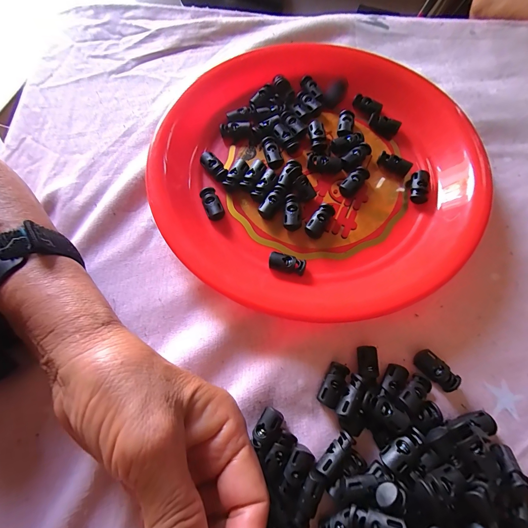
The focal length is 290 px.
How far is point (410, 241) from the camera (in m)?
0.229
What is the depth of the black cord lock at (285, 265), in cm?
21.3
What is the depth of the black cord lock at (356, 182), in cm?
23.5
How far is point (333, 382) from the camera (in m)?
0.182
